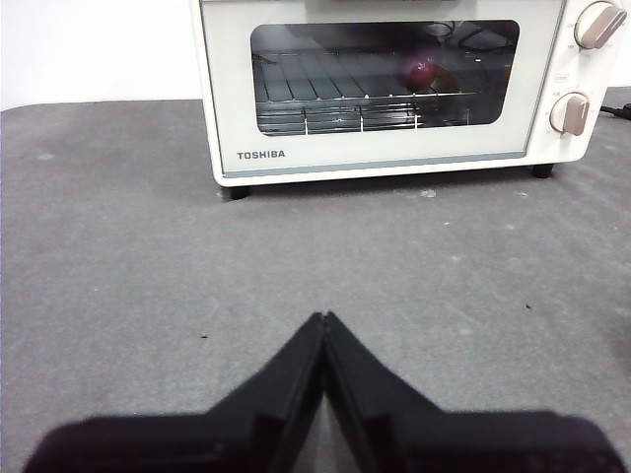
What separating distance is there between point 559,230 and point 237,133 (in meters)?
0.29

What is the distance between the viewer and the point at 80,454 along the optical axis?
0.170ft

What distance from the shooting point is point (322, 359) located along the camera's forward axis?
10.9cm

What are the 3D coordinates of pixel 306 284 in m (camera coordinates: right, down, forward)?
(-0.013, 0.035, 0.330)

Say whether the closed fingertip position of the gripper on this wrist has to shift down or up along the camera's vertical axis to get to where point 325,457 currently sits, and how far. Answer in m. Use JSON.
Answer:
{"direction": "down", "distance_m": 0.080}

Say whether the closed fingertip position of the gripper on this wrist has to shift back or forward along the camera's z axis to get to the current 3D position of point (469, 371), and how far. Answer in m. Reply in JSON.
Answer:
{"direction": "forward", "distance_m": 0.142}

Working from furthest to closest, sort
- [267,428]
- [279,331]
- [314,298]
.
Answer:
[314,298] > [279,331] > [267,428]

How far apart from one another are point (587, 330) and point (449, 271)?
9.7 cm

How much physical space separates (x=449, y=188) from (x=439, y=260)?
12.8 centimetres

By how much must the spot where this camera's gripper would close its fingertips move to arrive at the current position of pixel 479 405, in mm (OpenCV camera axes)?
(84, 63, 123)

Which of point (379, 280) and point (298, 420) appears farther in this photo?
point (379, 280)

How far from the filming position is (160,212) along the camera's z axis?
1.368 ft

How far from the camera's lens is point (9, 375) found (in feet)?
0.85

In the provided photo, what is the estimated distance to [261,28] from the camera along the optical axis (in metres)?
0.34

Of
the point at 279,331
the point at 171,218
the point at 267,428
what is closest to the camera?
the point at 267,428

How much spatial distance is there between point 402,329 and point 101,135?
1.597 ft

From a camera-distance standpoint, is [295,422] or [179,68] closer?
[295,422]

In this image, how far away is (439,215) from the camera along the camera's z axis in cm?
41.3

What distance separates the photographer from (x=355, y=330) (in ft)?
0.96

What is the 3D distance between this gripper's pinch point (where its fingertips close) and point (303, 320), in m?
0.18

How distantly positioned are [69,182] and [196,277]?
0.23 metres

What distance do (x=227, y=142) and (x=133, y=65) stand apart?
412 mm

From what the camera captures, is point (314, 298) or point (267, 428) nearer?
point (267, 428)

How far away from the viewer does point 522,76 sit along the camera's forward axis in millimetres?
389

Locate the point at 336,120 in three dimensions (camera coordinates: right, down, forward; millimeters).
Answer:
(12, -102, 390)

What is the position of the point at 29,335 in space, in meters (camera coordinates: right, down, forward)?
(-0.187, 0.063, 0.286)

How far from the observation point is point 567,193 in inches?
17.67
